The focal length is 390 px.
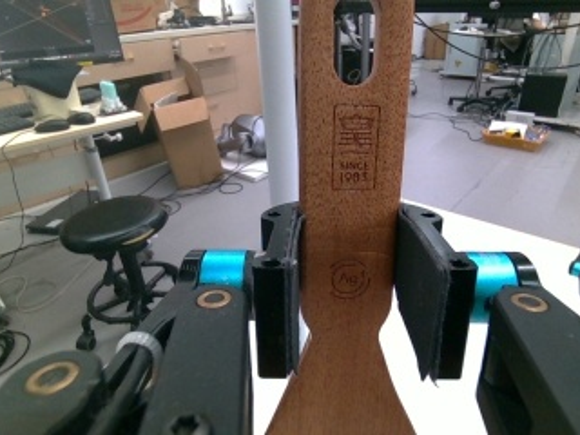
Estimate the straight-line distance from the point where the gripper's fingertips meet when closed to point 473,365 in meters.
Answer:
0.417

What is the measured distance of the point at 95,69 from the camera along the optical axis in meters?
2.306

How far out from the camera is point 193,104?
2155 mm

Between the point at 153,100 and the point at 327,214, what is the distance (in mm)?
2634

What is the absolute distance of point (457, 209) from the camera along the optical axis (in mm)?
2020

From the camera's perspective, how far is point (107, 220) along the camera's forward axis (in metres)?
1.231

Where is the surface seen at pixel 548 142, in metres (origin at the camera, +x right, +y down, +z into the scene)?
(1.921, -0.560, 2.810)

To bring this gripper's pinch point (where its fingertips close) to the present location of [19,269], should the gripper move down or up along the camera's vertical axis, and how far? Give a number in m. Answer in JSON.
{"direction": "down", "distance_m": 0.223}

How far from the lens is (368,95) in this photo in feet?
0.285

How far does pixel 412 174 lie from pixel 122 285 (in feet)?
5.789

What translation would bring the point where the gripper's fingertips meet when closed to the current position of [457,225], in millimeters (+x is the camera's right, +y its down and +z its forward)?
(300, 8, 609)

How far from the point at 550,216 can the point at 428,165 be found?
2.697 feet

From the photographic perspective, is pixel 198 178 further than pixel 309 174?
Yes

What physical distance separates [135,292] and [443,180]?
1.824 m

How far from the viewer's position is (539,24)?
321.4 cm

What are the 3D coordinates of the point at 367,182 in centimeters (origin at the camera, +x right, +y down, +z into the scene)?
(1.8, -0.8, 8.9)

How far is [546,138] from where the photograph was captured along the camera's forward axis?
2.836 metres

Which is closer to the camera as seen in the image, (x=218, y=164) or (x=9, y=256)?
(x=9, y=256)

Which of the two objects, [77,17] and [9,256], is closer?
[77,17]

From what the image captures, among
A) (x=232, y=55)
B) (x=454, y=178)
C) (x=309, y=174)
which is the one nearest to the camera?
(x=309, y=174)

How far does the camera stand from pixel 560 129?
303.8cm

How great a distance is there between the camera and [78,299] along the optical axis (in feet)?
5.203

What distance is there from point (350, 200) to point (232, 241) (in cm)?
182.8

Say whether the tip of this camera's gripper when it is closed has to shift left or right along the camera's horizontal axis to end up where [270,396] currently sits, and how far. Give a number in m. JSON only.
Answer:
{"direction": "left", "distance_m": 0.035}

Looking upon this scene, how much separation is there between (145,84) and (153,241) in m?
1.227

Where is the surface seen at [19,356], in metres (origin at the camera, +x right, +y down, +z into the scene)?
(-0.904, 0.464, 1.354)

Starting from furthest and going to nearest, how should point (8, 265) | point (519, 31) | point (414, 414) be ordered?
point (519, 31) > point (8, 265) > point (414, 414)
